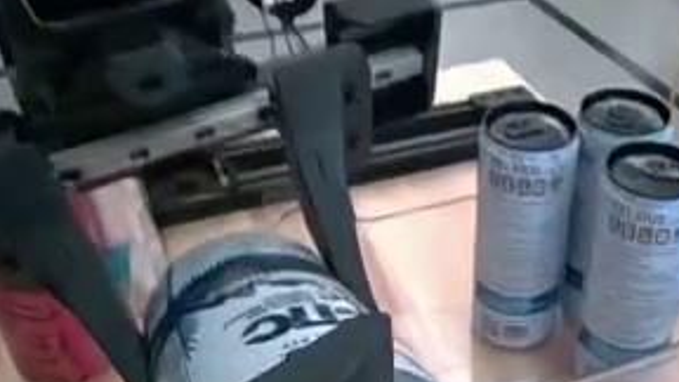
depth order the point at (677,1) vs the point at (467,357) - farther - The point at (677,1)
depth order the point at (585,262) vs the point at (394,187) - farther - The point at (394,187)
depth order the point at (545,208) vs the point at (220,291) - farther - The point at (545,208)
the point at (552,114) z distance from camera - 0.437 m
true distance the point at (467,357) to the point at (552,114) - 0.172 m
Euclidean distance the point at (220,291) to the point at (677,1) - 3.571 m
